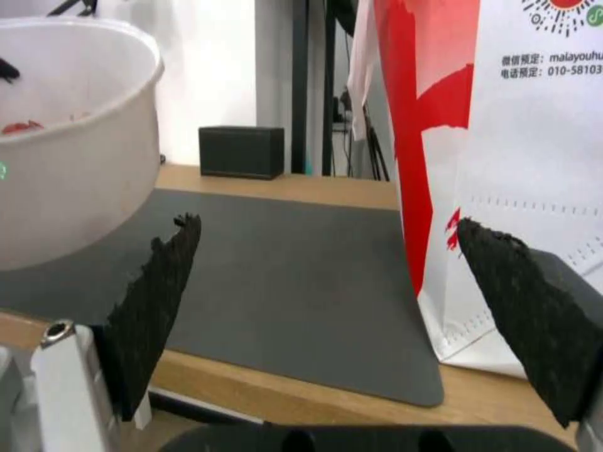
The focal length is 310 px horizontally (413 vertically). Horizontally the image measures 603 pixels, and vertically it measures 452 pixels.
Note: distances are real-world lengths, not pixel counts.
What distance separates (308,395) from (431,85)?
0.203 metres

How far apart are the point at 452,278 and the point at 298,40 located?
2.746 feet

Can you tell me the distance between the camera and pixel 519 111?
19.9 centimetres

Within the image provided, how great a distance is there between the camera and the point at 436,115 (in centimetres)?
23.1

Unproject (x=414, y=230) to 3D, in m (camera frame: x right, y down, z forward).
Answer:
(0.097, 0.002, 0.265)

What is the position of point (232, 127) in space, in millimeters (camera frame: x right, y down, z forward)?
(-183, -195, 795)

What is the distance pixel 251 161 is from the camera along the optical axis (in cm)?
77.8

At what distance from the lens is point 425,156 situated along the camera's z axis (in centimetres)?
24.2

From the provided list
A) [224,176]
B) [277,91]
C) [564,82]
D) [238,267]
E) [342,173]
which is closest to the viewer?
[564,82]

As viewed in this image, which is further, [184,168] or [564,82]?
[184,168]

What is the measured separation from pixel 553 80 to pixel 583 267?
9.4 centimetres

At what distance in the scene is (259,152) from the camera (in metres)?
0.768

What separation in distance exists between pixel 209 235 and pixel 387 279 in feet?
0.868

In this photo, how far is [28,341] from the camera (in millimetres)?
302

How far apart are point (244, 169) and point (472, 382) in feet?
2.143

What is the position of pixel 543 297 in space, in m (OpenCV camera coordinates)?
(0.067, 0.015, 0.085)

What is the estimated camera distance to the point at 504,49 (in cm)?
19.9

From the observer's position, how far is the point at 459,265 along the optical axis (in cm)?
23.1

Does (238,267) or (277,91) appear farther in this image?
(277,91)

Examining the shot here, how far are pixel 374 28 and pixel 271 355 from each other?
0.248m

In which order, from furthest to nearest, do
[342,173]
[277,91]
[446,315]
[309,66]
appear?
[342,173], [309,66], [277,91], [446,315]

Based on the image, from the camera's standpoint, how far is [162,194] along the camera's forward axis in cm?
64.2

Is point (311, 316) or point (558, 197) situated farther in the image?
point (311, 316)
